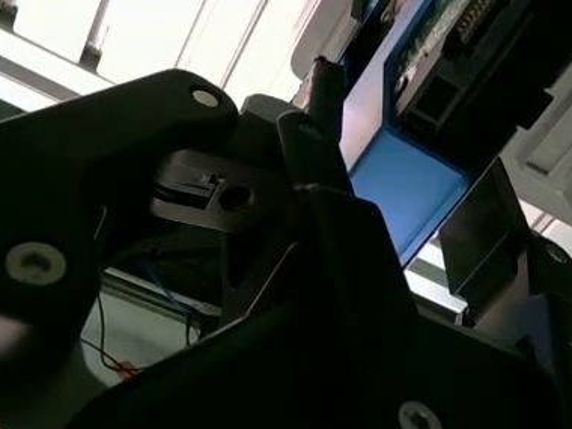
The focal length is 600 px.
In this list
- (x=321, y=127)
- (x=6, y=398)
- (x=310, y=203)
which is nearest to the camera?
(x=6, y=398)

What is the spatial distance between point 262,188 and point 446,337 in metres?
0.04

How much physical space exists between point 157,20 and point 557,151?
192 millimetres

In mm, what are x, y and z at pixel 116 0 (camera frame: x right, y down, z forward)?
(-74, -94, 266)

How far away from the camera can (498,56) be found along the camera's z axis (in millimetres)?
107

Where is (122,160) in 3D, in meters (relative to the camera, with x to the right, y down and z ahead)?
(-0.024, -0.008, 0.091)

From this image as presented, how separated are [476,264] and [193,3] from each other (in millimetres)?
191

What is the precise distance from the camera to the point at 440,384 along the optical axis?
0.07m

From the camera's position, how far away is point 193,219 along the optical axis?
10.6 centimetres

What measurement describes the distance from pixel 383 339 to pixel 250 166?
1.70 inches

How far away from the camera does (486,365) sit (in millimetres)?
81

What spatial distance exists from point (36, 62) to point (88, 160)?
23.1 cm

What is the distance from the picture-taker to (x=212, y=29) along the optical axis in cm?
26.8

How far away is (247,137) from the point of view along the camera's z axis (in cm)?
11.2

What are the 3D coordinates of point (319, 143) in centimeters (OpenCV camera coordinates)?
(0.7, -1.3, 11.2)

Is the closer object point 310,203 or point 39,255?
point 39,255

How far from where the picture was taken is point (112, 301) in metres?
1.33

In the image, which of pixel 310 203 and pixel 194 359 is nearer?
pixel 194 359

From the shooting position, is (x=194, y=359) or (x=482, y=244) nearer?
(x=194, y=359)

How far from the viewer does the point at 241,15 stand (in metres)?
0.26

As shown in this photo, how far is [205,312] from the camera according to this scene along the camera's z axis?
1.23 metres

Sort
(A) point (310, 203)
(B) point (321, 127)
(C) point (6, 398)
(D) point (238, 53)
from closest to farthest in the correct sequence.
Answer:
(C) point (6, 398)
(A) point (310, 203)
(B) point (321, 127)
(D) point (238, 53)

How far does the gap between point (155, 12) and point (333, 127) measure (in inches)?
6.87
